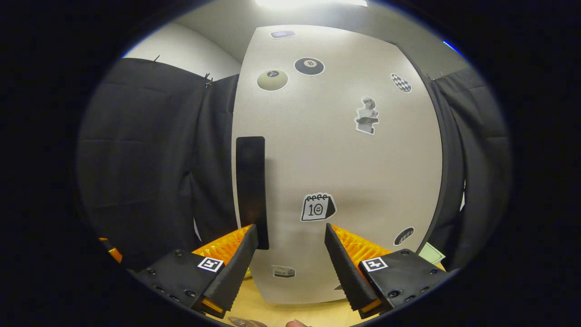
Question: With the gripper opened to 53 mm, will the door sticker seen at (319, 208) fit between the fingers?
[1] No
[2] Yes
Answer: 2

Question: What's the camera's distance to the door sticker seen at (319, 208)?
[1] 266 mm
[2] 166 mm
Answer: 2

